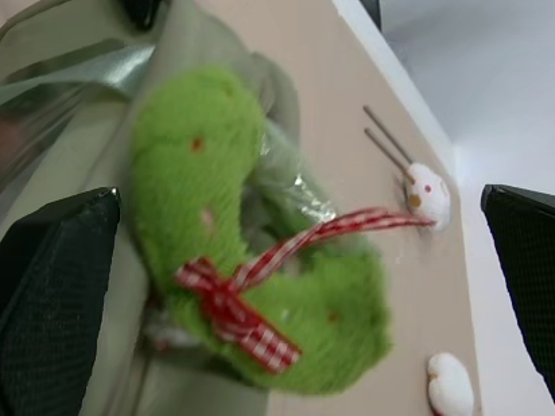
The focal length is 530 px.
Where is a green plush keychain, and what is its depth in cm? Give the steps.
Position in the image: (302, 331)
Opposite edges: (139, 115), (351, 383)
Span in pixels = √((351 - 139)² + (383 - 115)²) = 342 px
Real span ≈ 7.5 cm
Depth = focal length × real span / span in pixels = 530 × 7.5 / 342 = 11.6 cm
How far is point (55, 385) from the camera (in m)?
0.07
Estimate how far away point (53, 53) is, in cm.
16.3
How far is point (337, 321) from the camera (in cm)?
11.7
